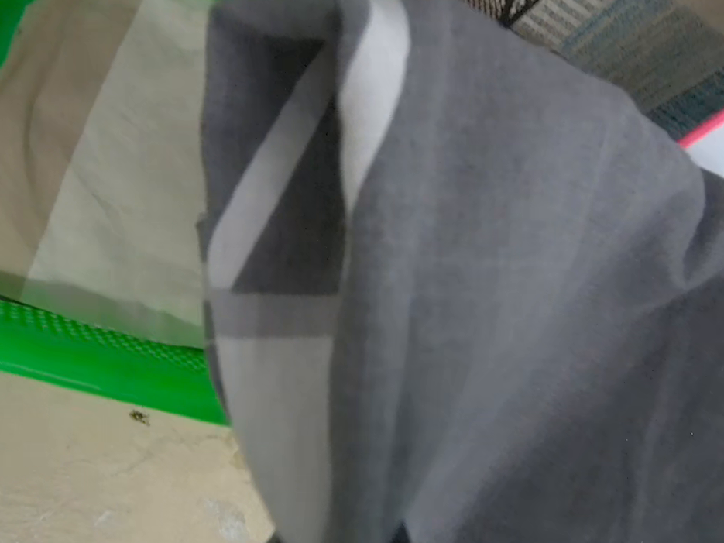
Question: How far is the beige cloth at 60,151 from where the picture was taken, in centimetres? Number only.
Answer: 27.1

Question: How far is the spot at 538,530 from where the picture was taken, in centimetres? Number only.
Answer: 14.4

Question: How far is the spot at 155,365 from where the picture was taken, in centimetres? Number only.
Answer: 25.4

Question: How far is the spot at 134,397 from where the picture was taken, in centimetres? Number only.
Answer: 24.1

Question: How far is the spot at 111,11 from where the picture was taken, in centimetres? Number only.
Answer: 29.4

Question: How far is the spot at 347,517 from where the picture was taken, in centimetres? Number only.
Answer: 7.3

